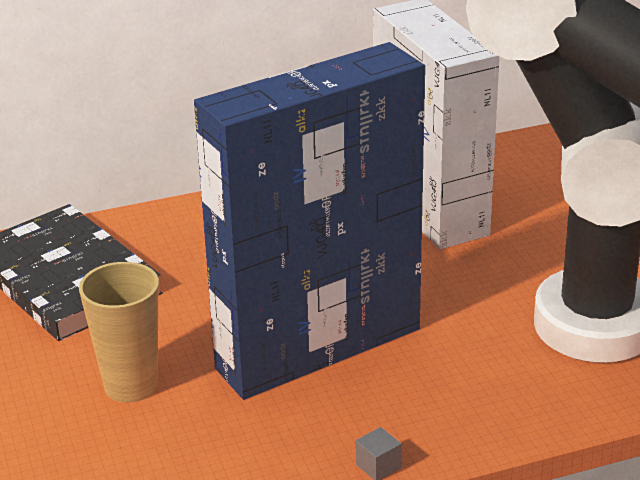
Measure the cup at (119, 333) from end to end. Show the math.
Actual span ≈ 12.4 cm
Endpoints: (119, 262), (119, 401)
Span in pixels = 401 - 262 = 139 px
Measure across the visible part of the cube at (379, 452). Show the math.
Actual span ≈ 4.2 cm
Endpoints: (357, 465), (399, 442)
Span in pixels = √((399 - 357)² + (465 - 442)²) = 48 px
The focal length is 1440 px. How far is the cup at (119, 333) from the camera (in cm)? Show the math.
Distance = focal length · actual span / span in pixels = 1440 · 12.4 / 139 = 128.5 cm
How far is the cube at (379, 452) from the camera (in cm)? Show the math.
Distance = focal length · actual span / span in pixels = 1440 · 4.2 / 48 = 126.0 cm
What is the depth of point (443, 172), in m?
1.420
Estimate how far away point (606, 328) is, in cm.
129.7
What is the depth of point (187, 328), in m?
1.369
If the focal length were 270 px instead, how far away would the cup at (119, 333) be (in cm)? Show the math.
Distance = focal length · actual span / span in pixels = 270 · 12.4 / 139 = 24.1 cm
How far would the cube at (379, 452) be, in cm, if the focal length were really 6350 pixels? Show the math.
Distance = focal length · actual span / span in pixels = 6350 · 4.2 / 48 = 555.6 cm
